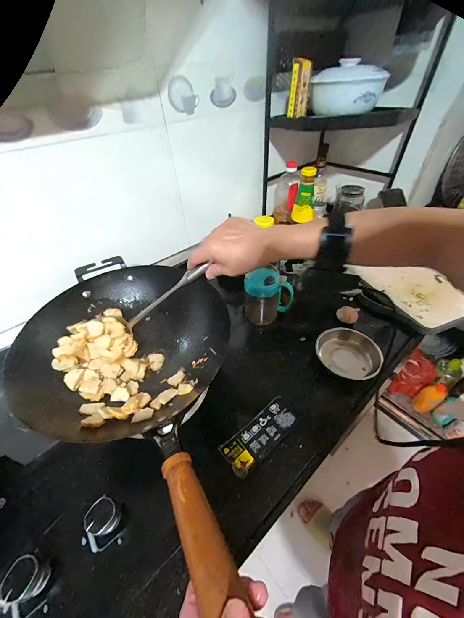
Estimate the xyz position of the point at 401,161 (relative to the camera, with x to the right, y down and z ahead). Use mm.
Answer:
(605, -528, 867)

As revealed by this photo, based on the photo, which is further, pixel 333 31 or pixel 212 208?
pixel 212 208

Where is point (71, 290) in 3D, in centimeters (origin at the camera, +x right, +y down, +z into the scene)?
(-31.4, -3.7, 47.4)

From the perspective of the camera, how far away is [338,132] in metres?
0.626

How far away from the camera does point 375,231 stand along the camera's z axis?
280 mm

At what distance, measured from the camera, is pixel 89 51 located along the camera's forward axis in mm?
389

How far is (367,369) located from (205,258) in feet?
1.336

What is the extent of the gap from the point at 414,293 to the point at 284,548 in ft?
3.281

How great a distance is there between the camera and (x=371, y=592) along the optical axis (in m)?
0.206

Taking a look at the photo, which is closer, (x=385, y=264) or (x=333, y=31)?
(x=385, y=264)

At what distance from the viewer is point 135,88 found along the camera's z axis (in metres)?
0.452

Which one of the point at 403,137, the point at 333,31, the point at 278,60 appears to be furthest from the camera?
the point at 403,137

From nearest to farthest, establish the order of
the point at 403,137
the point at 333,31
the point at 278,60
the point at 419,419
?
the point at 333,31
the point at 278,60
the point at 403,137
the point at 419,419

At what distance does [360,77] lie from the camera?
21.16 inches

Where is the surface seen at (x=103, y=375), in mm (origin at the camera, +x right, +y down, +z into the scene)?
(-222, 116, 418)

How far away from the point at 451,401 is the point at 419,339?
2.444ft

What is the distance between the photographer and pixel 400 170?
0.934m

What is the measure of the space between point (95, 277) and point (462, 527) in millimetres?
585

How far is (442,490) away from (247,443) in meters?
0.275

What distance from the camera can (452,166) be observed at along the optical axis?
0.854 metres

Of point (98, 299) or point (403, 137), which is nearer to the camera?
point (98, 299)

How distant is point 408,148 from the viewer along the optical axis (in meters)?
0.800

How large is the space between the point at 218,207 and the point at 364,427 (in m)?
1.124
